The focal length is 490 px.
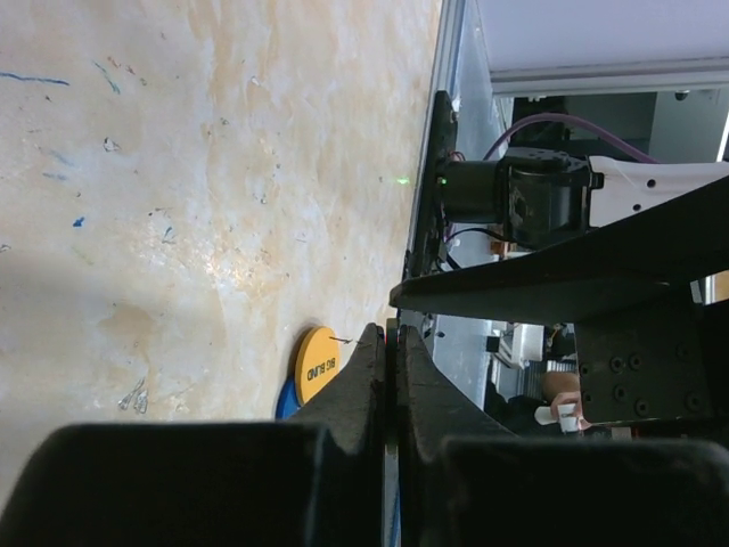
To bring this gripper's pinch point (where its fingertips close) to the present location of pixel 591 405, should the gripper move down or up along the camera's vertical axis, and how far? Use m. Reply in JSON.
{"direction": "down", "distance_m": 0.028}

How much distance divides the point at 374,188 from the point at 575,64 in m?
0.557

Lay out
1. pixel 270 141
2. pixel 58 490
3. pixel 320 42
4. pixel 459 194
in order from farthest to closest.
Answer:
pixel 459 194 > pixel 320 42 > pixel 270 141 > pixel 58 490

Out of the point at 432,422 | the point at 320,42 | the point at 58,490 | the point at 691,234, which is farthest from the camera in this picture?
the point at 320,42

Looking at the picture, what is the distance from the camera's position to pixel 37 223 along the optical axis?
13.5cm

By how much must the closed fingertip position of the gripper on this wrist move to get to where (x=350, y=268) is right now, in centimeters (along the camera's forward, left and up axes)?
(17.8, 1.8, 2.3)

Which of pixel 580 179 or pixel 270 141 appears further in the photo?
pixel 580 179

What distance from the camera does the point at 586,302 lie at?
154 millimetres

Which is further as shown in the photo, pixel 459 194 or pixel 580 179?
pixel 459 194

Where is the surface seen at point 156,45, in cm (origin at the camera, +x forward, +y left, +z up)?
(16.7, 6.9, 7.6)

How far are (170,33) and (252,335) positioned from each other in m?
0.126

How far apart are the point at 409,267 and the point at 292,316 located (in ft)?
0.672

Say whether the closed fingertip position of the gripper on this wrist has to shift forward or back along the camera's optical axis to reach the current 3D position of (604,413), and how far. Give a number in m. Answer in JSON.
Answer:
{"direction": "forward", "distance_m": 0.019}

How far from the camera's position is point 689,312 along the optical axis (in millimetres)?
145

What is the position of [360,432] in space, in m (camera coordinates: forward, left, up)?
(0.073, 0.000, -0.023)

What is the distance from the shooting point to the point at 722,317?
143mm

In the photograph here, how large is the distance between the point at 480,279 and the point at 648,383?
0.221ft

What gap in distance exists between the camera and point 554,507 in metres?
0.030

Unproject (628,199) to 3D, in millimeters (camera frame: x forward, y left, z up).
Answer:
(401, -223, 62)

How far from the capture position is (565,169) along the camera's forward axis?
413mm

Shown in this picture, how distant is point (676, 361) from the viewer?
0.481ft

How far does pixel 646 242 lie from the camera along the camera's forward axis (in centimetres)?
13.1

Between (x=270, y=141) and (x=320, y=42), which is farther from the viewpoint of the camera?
(x=320, y=42)

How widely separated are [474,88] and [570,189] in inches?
12.49

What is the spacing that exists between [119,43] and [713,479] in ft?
0.585

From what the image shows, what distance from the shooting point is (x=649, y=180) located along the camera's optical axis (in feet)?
1.309

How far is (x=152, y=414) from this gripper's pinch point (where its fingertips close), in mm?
93
